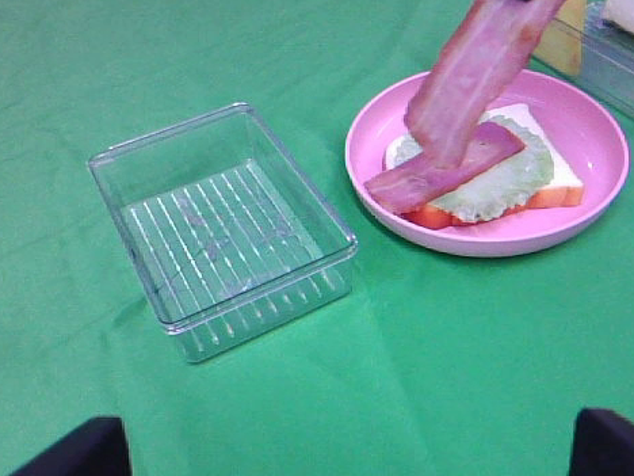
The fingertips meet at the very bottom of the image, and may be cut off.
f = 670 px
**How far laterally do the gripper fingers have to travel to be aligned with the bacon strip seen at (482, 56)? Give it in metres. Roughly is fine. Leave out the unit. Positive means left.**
-0.09

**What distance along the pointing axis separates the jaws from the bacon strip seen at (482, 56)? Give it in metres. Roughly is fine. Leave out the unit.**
0.32

